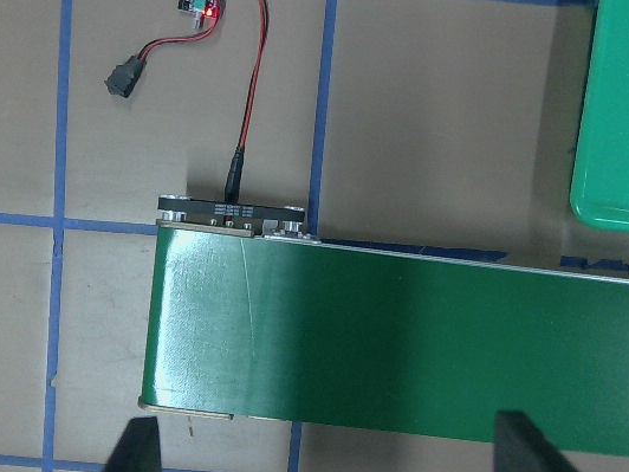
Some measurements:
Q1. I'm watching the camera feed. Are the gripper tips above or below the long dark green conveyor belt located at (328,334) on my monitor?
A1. below

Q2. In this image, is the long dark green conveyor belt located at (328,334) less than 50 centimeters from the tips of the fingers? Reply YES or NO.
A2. YES

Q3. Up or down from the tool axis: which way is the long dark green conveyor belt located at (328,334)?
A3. down

